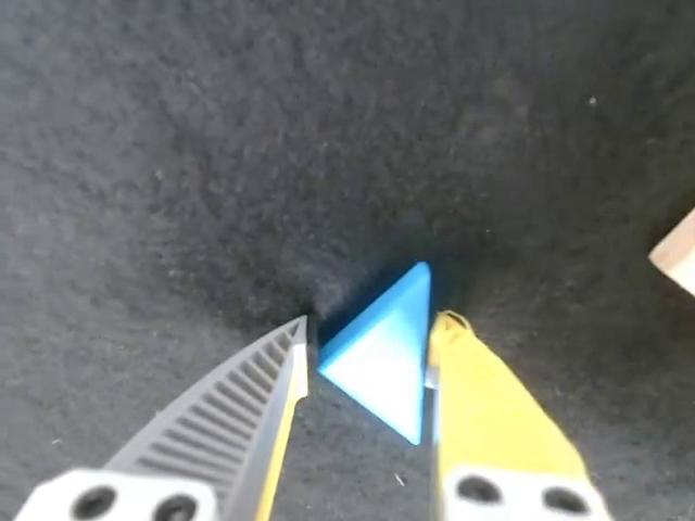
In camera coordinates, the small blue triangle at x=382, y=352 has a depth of 5.0 inches.
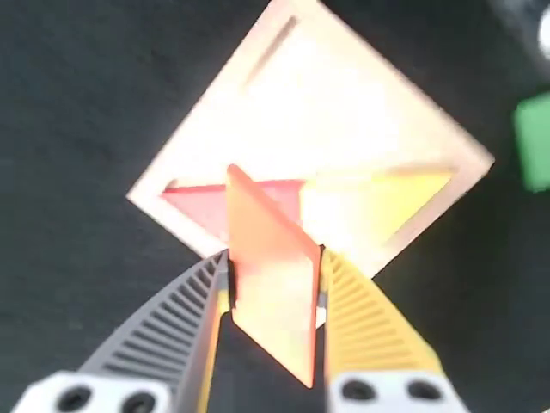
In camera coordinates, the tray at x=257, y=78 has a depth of 6.8 inches.
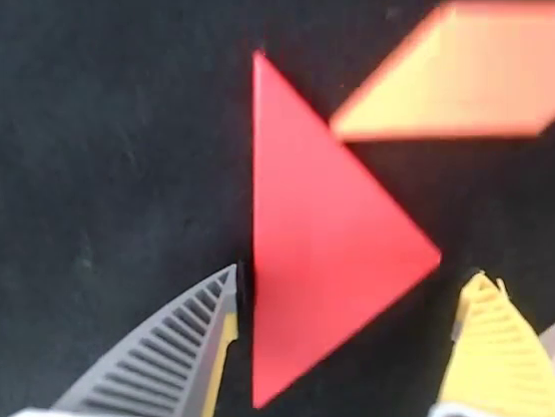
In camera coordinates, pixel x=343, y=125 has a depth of 4.6 inches.
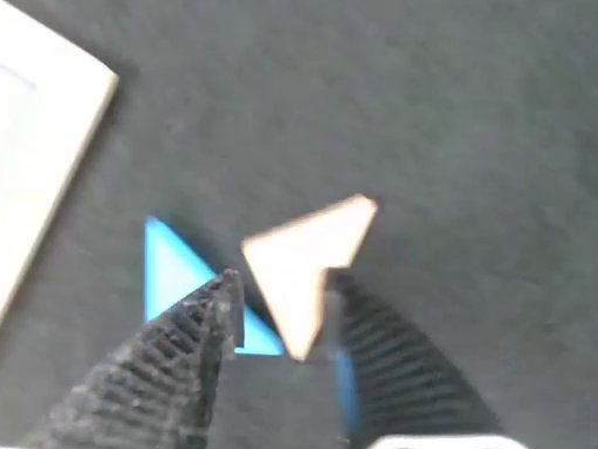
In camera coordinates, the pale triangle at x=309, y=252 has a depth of 6.1 inches.
